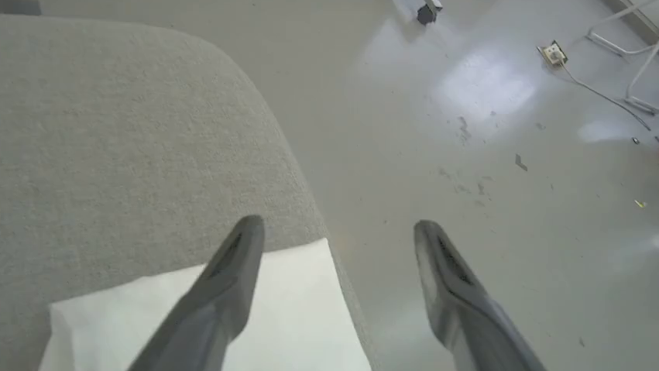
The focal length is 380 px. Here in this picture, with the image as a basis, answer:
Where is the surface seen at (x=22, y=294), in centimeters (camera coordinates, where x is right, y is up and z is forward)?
(-15.0, -5.4, 18.0)

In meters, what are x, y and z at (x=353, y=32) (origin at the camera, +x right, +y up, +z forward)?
(0.073, 0.456, 1.145)

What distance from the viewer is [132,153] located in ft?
0.814

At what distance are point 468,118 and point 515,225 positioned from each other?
1.177 feet

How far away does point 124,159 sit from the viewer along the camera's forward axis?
243 millimetres

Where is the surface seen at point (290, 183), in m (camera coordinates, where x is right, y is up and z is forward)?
(-0.032, 0.001, 0.309)

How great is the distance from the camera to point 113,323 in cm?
18.9

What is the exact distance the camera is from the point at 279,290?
25.3 cm

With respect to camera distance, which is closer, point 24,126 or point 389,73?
point 24,126

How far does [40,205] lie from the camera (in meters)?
0.204

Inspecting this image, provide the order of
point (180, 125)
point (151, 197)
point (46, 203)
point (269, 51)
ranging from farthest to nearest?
point (269, 51) → point (180, 125) → point (151, 197) → point (46, 203)

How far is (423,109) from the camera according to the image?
3.654 feet

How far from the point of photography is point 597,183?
135.2 centimetres

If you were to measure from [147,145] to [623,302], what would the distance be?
134.7 cm

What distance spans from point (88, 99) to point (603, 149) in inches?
67.63

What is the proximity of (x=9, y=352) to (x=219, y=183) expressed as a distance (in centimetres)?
14.8

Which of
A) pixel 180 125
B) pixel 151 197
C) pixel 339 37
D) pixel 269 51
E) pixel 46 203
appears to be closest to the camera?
pixel 46 203

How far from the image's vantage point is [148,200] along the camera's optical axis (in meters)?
0.236

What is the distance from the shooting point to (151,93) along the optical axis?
28.4 centimetres

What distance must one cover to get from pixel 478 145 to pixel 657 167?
3.678ft

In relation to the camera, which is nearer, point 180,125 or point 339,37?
point 180,125

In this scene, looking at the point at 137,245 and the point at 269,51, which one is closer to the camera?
the point at 137,245

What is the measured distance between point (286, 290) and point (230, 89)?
7.16 inches
